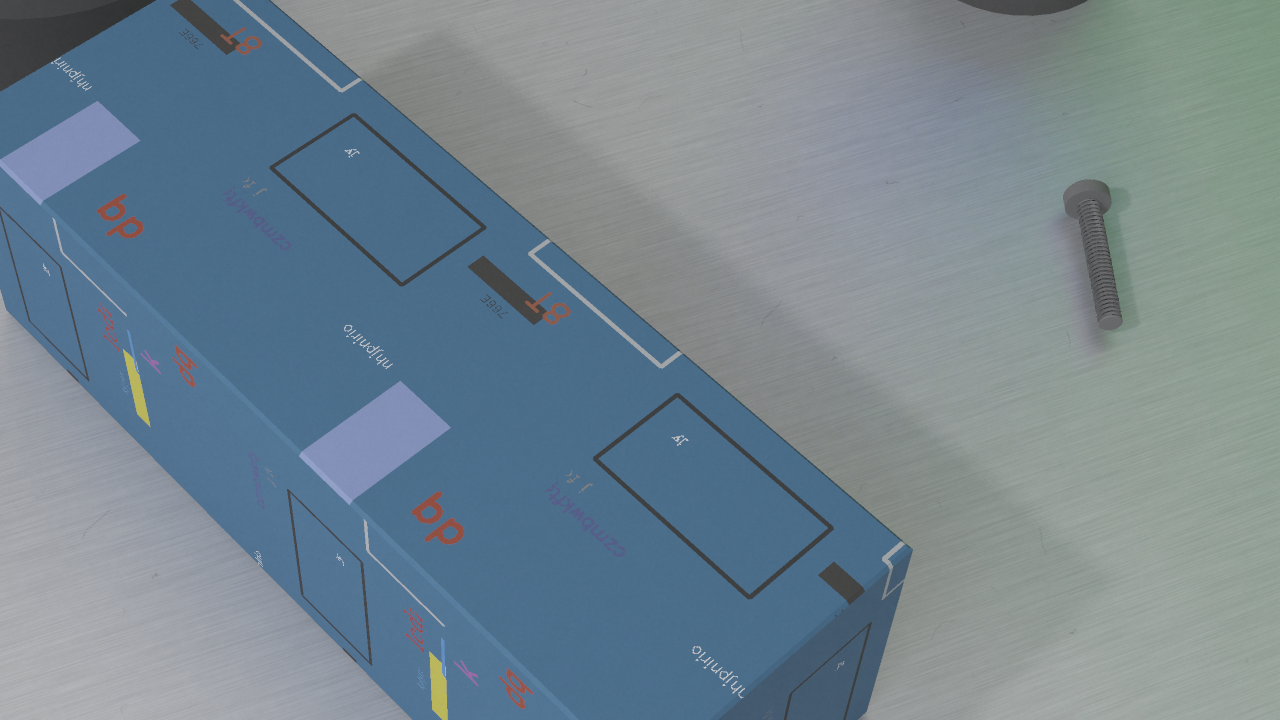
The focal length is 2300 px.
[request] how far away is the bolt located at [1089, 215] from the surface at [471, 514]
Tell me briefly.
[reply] About 20.1 cm, straight-line.
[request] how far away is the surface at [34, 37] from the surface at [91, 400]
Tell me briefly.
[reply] About 9.4 cm, straight-line.
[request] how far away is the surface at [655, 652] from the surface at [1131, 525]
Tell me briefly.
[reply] About 14.8 cm, straight-line.
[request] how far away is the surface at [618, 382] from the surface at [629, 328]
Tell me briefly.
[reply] About 1.3 cm, straight-line.
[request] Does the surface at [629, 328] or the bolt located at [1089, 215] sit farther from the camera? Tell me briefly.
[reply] the bolt located at [1089, 215]
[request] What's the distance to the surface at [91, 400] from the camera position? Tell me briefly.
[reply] Estimated at 51.9 cm.
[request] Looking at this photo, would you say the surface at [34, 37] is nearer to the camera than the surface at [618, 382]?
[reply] Nope
